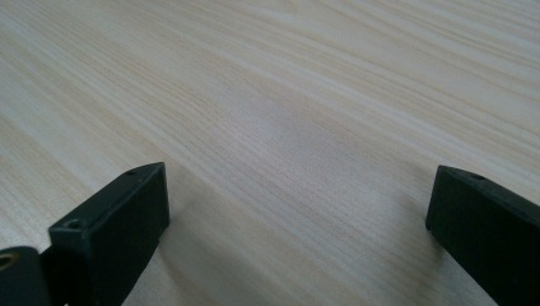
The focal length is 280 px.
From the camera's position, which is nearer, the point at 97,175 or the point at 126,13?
the point at 97,175

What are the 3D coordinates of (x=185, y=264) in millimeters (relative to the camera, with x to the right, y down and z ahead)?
(-28, 37, 93)

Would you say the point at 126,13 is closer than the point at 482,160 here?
No

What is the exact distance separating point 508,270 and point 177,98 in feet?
0.41

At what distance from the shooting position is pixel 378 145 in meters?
0.11

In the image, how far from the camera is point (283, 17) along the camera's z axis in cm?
15.0

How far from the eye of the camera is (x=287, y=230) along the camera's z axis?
9.8cm

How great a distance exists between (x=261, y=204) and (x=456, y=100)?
0.326 ft

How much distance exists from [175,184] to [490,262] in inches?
3.86

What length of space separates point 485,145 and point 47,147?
7.10 inches

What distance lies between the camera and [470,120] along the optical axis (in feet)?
0.39

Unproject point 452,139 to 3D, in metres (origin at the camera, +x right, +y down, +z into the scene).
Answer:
(0.076, -0.005, 0.114)

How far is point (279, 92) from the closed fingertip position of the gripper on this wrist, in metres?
0.04

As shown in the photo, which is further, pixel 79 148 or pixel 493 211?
pixel 79 148

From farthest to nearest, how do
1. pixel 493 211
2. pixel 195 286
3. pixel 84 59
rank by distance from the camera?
pixel 84 59
pixel 195 286
pixel 493 211

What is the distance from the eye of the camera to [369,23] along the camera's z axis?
147 mm

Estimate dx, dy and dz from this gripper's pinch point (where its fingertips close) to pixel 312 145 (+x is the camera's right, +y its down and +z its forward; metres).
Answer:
(0.009, -0.009, 0.001)

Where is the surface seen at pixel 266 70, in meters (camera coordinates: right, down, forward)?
(-0.001, -0.039, 0.132)

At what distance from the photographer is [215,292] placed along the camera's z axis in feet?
0.29

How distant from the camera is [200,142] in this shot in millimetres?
114

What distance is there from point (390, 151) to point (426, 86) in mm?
41

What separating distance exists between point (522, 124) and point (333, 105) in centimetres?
8.1

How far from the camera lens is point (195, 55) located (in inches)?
5.37

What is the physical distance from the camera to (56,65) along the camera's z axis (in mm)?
134

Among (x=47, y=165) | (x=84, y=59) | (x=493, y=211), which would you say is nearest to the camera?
(x=493, y=211)

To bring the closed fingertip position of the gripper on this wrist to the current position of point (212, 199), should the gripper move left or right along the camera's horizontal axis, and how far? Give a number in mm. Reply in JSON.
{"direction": "left", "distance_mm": 30}

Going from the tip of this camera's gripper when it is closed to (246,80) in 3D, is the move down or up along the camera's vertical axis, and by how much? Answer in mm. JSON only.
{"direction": "up", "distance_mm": 40}
